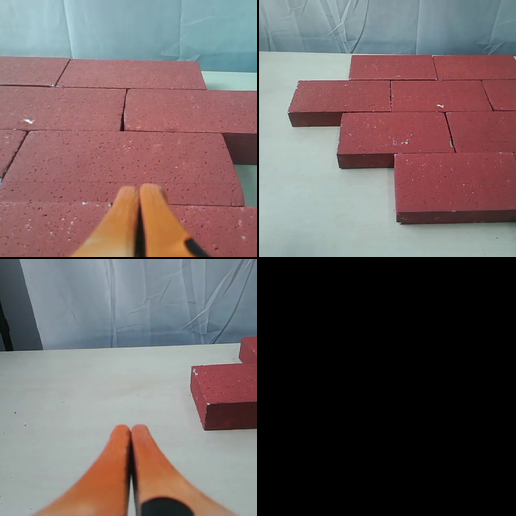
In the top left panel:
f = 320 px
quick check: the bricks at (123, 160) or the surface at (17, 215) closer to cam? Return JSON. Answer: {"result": "surface at (17, 215)"}
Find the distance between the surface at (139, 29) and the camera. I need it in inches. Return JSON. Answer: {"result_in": 25.6}
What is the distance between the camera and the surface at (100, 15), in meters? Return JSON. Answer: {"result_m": 0.646}
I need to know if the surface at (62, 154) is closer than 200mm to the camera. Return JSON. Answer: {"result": false}
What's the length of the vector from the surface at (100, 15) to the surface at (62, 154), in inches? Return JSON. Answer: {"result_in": 15.1}
